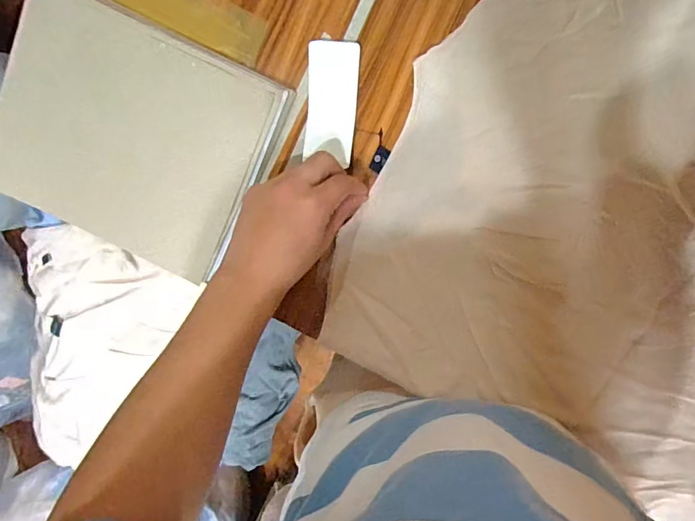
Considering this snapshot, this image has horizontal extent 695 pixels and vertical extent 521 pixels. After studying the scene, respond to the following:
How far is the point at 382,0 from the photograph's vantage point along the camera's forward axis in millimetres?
413

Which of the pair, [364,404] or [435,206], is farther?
[364,404]

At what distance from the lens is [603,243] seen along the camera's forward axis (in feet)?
1.332

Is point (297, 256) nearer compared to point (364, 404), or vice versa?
point (297, 256)

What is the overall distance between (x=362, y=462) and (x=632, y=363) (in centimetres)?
28.2

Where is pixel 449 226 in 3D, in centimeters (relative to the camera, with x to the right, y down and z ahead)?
(9.9, -3.3, 42.1)

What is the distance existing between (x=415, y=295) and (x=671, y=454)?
0.983ft

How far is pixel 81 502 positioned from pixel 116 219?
0.264m

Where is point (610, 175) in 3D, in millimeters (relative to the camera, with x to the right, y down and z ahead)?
(248, -80, 399)

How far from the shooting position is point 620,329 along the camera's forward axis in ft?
1.361

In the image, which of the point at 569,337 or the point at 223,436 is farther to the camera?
the point at 569,337

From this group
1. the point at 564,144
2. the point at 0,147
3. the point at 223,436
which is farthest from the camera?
the point at 0,147

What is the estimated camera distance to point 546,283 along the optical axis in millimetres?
420

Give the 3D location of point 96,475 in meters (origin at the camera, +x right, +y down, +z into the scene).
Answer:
(-0.165, 0.143, 0.304)

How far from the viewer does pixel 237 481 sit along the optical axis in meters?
1.196

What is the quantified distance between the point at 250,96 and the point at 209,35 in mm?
75

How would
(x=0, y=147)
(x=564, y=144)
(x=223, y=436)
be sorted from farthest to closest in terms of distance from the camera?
(x=0, y=147) > (x=564, y=144) > (x=223, y=436)

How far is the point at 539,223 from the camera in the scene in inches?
16.24

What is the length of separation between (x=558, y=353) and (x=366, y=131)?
29.1 cm

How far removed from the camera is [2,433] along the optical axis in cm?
148.3

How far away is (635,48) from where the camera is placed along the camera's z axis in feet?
1.225

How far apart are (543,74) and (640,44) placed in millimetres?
82

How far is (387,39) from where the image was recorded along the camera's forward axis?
16.51 inches
